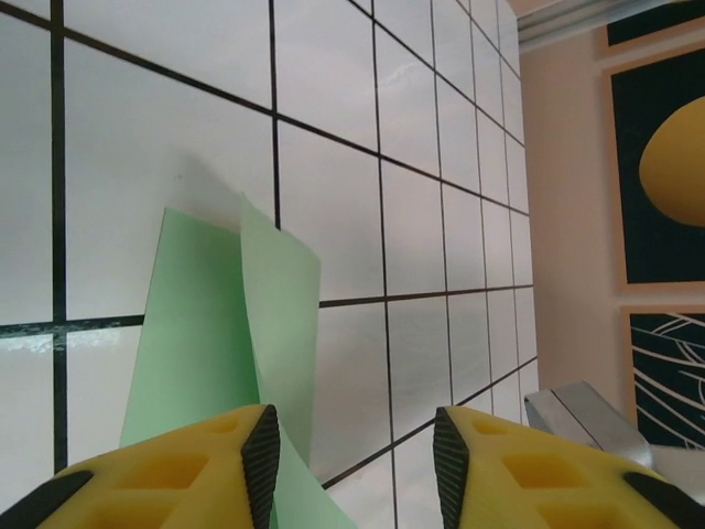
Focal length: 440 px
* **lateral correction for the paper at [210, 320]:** Left.
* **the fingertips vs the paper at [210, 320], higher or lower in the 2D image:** Lower.
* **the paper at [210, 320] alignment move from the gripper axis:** Left 0.06 metres; down 0.03 metres.
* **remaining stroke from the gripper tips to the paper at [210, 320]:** 0.09 metres.
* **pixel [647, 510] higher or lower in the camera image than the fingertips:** Lower.
